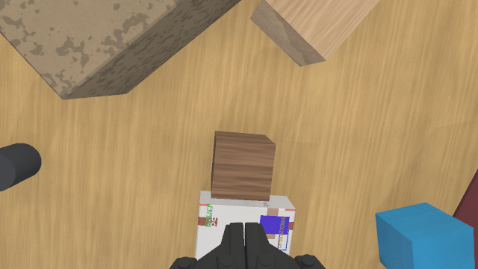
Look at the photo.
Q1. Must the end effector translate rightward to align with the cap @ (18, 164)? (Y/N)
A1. N

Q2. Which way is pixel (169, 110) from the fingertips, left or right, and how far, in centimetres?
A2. 4.5 cm to the left

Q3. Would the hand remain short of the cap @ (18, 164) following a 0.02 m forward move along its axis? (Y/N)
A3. Y

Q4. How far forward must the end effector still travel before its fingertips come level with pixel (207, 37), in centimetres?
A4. 9.9 cm

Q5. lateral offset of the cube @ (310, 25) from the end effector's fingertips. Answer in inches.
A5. 1.4 in to the right

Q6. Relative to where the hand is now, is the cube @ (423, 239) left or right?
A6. right

